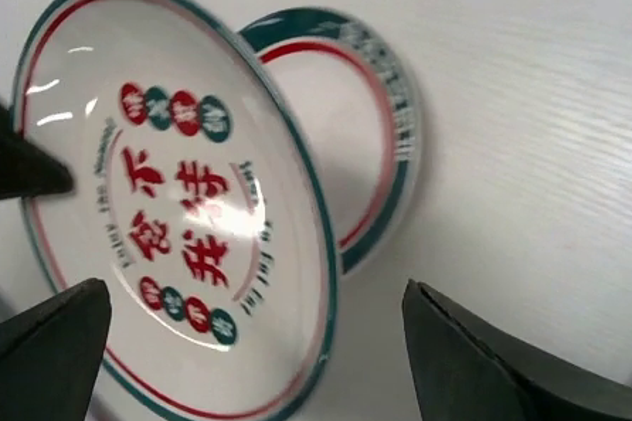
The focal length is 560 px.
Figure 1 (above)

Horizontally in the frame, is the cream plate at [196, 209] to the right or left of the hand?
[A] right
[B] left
[B] left
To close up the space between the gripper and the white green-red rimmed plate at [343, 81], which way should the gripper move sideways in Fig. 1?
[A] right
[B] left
[A] right
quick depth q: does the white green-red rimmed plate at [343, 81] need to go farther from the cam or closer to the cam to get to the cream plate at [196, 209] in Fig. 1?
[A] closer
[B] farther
[A] closer
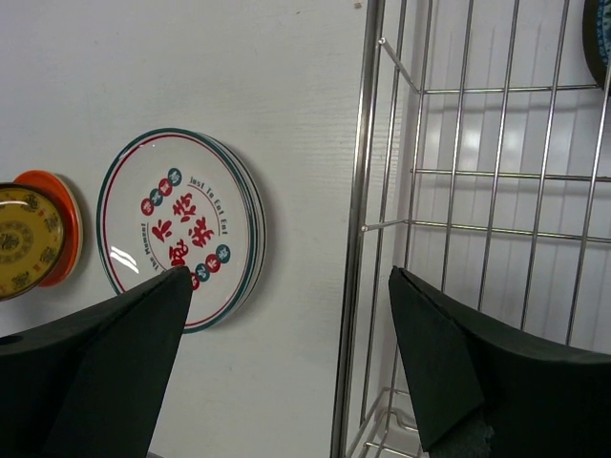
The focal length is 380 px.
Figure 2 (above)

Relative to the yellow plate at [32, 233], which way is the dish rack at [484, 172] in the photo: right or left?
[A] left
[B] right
[B] right
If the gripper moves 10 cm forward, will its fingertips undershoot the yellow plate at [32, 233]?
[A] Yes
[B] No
[A] Yes
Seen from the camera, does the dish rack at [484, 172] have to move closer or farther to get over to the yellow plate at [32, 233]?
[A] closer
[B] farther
[B] farther
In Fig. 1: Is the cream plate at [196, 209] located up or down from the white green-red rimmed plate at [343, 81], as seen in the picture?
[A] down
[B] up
[A] down
